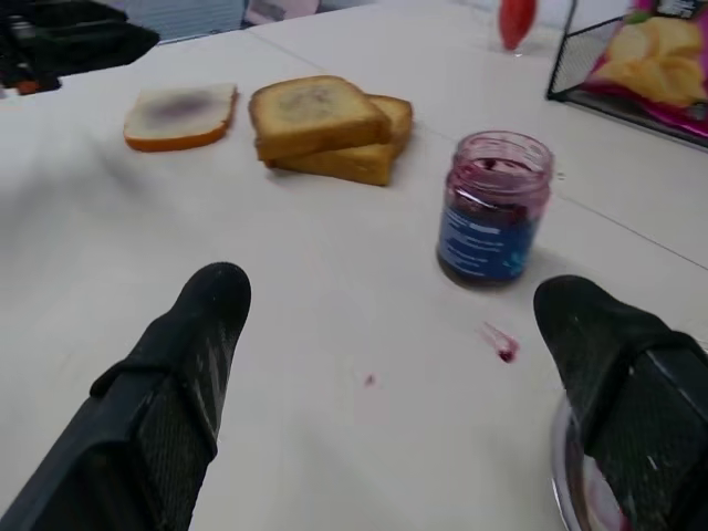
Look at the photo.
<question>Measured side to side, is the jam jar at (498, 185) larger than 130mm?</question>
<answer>no</answer>
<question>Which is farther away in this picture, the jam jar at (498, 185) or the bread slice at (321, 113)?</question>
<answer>The bread slice is deeper.</answer>
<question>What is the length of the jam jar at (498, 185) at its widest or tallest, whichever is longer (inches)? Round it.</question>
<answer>close to 3in</answer>
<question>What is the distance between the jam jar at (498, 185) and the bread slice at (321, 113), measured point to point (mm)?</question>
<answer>That's roughly 196mm.</answer>
